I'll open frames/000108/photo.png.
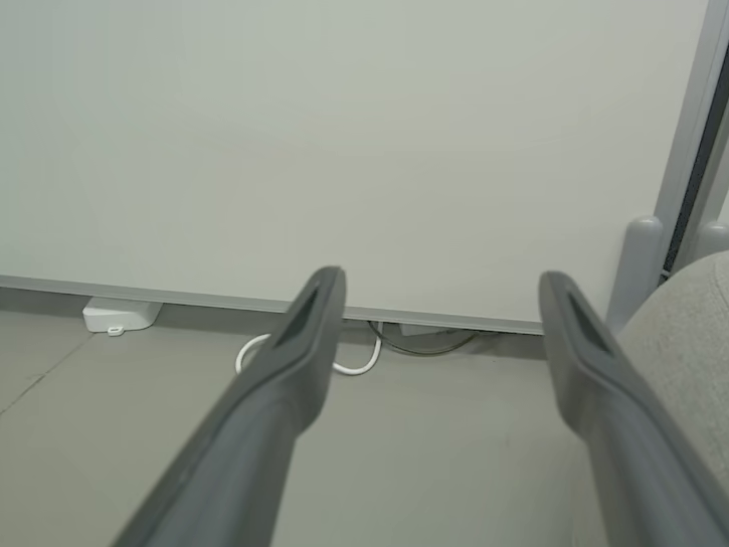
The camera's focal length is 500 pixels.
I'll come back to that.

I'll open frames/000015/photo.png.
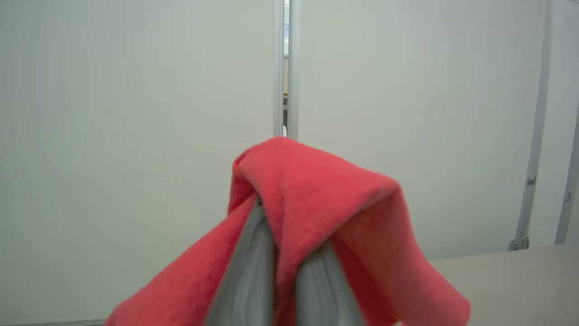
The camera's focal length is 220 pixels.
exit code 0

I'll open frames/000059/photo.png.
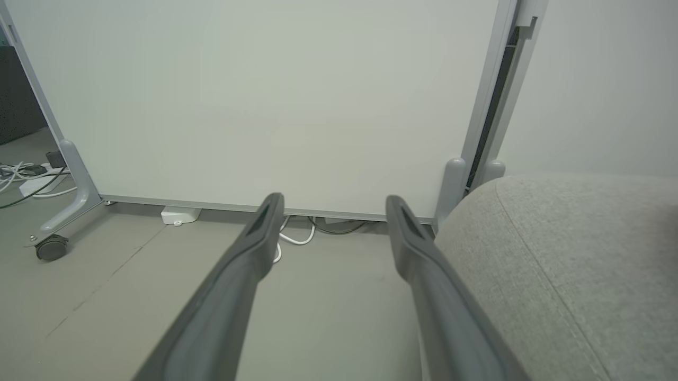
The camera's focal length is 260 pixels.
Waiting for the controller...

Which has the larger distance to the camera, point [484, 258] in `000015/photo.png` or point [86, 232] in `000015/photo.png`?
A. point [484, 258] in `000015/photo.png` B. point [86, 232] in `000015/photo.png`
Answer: B
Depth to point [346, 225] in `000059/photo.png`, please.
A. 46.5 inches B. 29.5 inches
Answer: B
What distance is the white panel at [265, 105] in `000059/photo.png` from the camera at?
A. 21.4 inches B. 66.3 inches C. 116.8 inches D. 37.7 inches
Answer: A
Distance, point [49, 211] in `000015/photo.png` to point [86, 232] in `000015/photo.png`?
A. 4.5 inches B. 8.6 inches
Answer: A
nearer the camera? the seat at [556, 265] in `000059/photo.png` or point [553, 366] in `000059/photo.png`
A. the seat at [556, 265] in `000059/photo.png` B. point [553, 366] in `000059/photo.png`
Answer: B
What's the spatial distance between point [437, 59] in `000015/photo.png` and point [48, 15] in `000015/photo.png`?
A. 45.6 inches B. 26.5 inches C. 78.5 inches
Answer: A
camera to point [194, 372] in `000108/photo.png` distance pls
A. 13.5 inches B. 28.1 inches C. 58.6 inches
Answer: B
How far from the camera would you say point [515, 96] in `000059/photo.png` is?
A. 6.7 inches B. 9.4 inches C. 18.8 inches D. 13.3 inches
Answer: C
